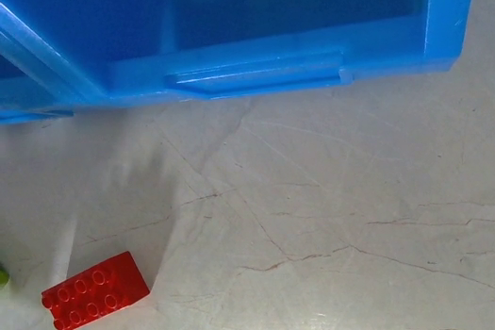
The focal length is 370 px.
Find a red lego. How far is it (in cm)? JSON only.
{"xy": [111, 286], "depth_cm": 22.5}
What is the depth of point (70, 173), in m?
0.241
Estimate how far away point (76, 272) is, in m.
0.255
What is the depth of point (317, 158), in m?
0.196
